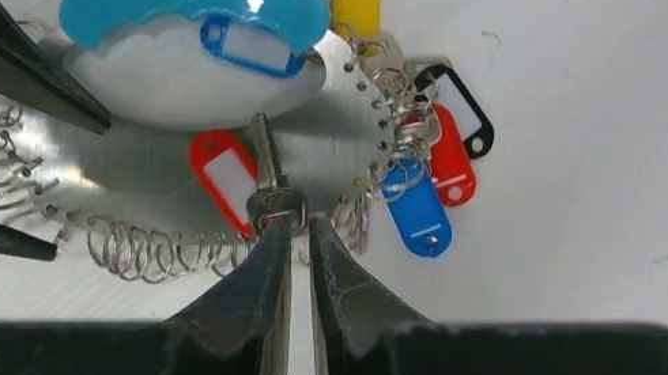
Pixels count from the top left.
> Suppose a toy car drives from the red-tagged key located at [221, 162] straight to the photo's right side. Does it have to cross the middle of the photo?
yes
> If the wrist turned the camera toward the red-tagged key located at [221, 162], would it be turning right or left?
left
